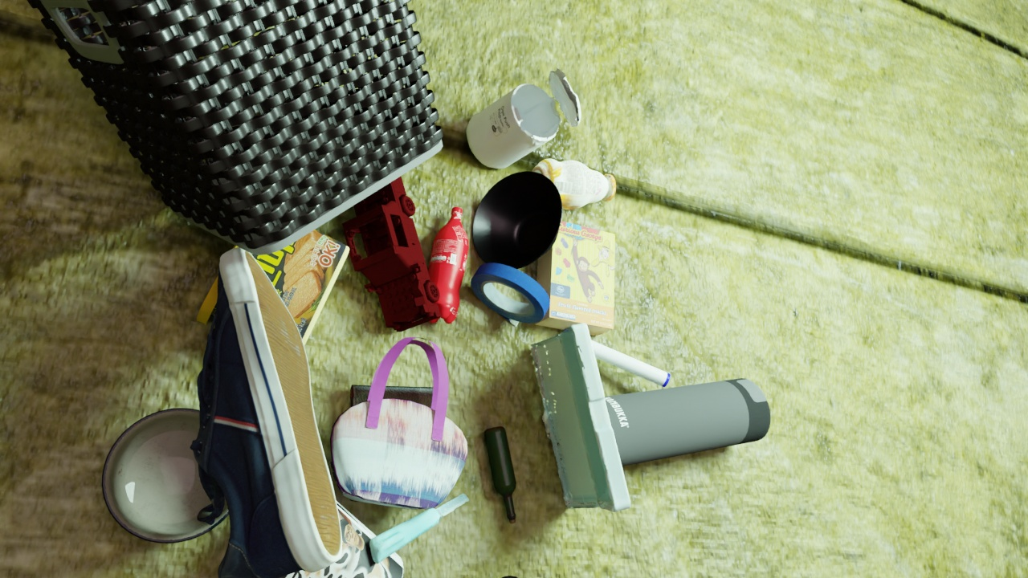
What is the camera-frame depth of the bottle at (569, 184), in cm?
94.3
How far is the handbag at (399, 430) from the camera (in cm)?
74.7
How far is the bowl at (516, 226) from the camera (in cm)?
88.8
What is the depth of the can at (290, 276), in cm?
75.1
